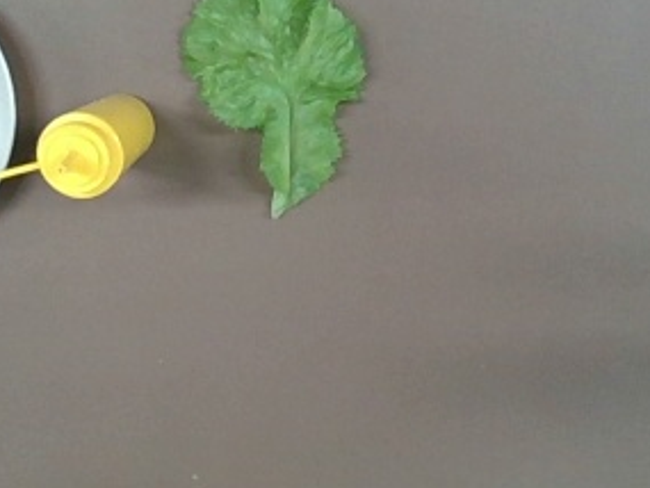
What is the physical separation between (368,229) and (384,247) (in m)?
0.018

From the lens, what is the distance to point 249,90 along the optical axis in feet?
1.941

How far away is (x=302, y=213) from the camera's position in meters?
0.633

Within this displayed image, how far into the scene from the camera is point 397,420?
0.674 m

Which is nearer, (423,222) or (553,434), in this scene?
(423,222)

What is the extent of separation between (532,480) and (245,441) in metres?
0.221

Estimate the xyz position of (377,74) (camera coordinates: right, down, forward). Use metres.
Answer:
(0.036, -0.118, 0.612)

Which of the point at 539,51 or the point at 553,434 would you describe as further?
the point at 553,434

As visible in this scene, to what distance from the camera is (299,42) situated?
23.23 inches

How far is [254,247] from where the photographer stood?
638mm

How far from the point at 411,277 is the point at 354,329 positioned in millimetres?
57

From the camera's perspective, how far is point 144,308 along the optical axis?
25.42 inches

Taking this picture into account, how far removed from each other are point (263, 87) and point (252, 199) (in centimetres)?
8.3

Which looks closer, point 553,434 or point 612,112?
point 612,112

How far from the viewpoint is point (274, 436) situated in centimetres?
67.3

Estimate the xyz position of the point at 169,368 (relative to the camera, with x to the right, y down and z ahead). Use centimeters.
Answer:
(-11.6, 9.2, 65.7)

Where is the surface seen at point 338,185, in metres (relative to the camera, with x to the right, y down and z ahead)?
(0.009, -0.042, 0.629)

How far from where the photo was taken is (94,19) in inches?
23.39

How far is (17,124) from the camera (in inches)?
23.98

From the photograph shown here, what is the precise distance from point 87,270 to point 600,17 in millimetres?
402

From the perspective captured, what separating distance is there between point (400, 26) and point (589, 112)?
14.6 centimetres
